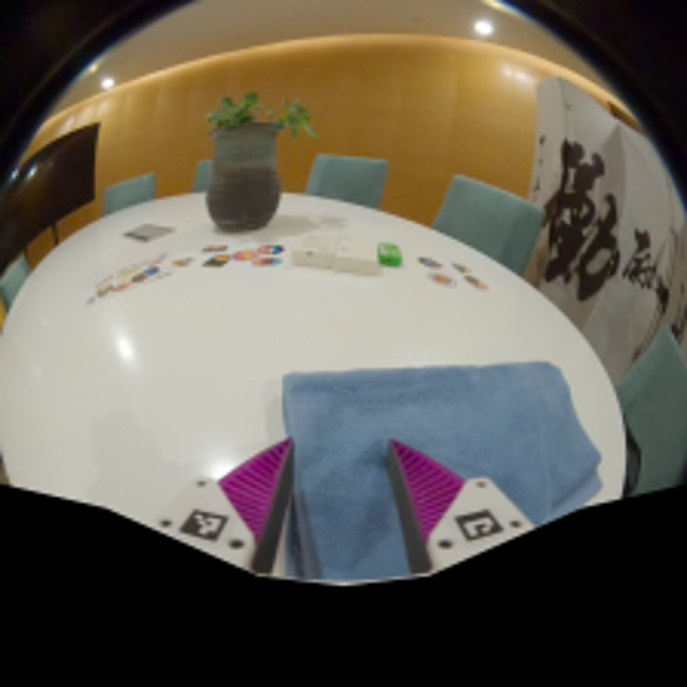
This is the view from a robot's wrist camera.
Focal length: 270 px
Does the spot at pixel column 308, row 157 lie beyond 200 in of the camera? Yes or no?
no
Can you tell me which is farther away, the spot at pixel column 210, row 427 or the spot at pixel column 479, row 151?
the spot at pixel column 479, row 151
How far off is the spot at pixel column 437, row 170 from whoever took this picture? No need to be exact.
80 in
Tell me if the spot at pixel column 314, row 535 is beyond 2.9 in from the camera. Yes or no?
yes
